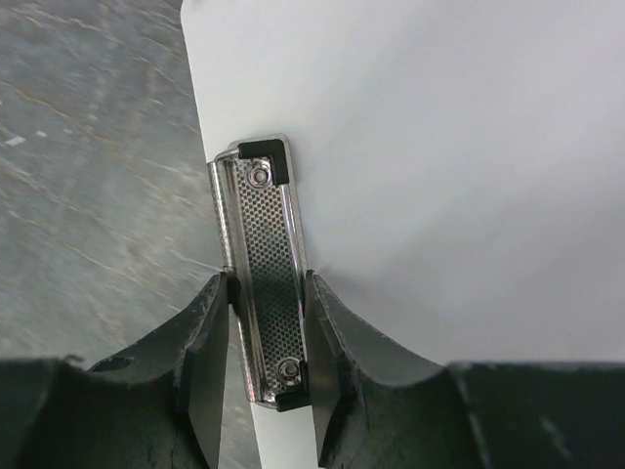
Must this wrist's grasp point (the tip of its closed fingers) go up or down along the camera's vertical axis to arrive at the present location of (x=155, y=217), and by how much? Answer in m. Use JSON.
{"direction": "up", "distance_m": 0.024}

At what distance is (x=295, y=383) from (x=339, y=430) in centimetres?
10.1

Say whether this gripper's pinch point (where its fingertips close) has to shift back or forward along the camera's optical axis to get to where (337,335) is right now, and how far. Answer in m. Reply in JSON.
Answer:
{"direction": "back", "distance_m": 0.058}

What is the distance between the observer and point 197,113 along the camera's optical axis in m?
0.157

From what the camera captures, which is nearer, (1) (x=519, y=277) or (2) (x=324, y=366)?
(2) (x=324, y=366)

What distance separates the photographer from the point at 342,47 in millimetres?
149

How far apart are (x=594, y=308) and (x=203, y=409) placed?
0.445 feet

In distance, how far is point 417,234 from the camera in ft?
0.495

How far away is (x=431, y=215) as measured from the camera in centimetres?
15.0

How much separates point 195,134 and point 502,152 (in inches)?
4.26

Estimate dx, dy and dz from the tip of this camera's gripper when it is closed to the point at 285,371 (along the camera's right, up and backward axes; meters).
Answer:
(0.006, -0.033, -0.006)

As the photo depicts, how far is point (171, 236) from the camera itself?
0.162m

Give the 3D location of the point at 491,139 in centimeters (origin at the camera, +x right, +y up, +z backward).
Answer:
(5.9, 3.2, -14.6)

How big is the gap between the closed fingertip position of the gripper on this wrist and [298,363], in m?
0.033

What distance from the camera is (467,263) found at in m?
0.150

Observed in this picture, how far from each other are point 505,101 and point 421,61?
0.030 metres

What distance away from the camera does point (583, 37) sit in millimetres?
141

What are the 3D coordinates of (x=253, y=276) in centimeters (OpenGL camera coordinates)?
(-2.1, -1.5, -15.0)

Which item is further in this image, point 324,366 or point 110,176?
point 110,176

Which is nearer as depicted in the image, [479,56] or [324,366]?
[324,366]

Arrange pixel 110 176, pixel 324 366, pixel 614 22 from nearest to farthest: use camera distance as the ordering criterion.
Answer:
pixel 324 366, pixel 614 22, pixel 110 176

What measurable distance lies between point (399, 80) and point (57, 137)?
0.446 feet

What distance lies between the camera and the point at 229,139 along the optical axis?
156 millimetres

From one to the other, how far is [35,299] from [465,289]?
0.173 m

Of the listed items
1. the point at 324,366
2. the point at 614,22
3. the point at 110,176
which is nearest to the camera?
the point at 324,366

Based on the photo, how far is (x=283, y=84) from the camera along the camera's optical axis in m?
0.152

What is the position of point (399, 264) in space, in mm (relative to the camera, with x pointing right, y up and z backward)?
(30, -10, -152)
